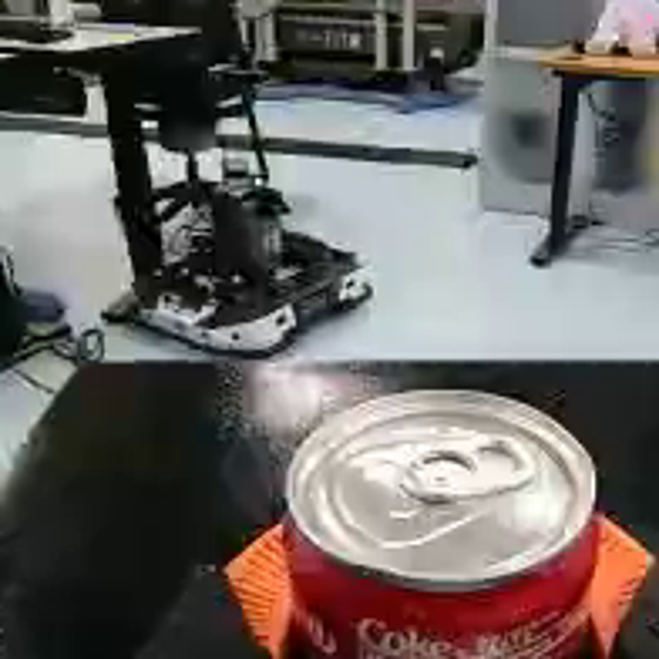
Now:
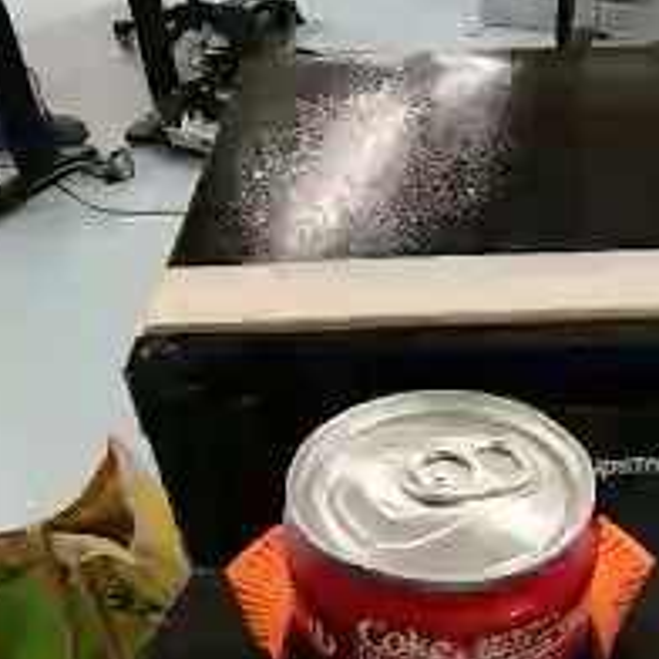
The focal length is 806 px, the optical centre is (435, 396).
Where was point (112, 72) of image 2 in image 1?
[106, 244]
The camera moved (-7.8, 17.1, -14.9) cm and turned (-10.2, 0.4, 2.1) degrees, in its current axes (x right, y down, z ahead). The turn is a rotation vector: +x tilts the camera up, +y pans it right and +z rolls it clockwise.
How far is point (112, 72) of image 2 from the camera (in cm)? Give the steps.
In image 1: (106, 244)
Lens distortion: small
Without the rotation = (106, 244) rotated by (10.2, -0.4, -2.1) degrees = (74, 101)
Disparity in x = 74 - 112 = -38 px
Pixels from centre = 74 - 435 = -361 px
Depth = (focal length * move right - pixels from centre * move ahead) / disparity = (806 * (-7.8) - (-361) * (-14.9)) / (-38) = (-6286.8 - 5378.9) / (-38) = -11665.7 / (-38) = 307.0 cm
